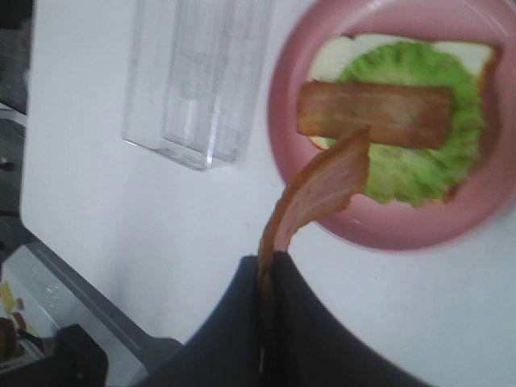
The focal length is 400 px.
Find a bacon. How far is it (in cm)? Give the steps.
Location: (404, 116)
Endpoints: (297, 111), (450, 118)
Apparent size = sqrt((450 - 297)**2 + (118 - 111)**2) = 153 px
True size ~ 12.0 cm
Distance = focal length * true size / apparent size = 400 * 12.0 / 153 = 31.4 cm
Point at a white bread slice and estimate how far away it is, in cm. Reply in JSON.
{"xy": [339, 52], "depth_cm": 32.3}
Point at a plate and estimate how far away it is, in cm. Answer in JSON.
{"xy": [393, 226], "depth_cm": 32.0}
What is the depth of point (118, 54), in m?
0.536
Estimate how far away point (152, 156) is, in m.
0.509
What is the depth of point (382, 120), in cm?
29.7
